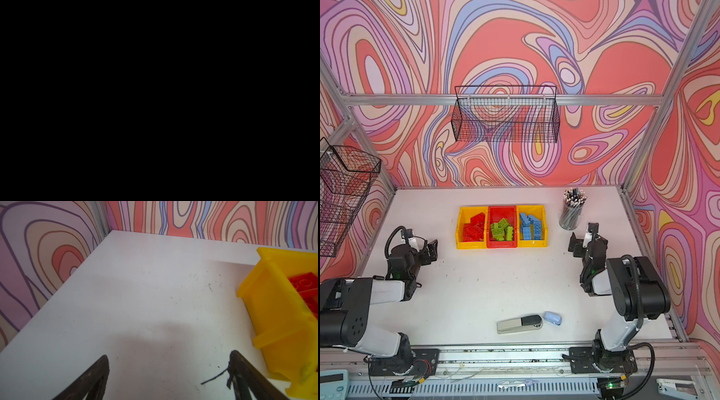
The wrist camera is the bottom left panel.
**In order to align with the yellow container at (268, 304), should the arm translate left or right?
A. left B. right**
B. right

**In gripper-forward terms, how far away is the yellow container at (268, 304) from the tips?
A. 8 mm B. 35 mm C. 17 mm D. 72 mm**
D. 72 mm

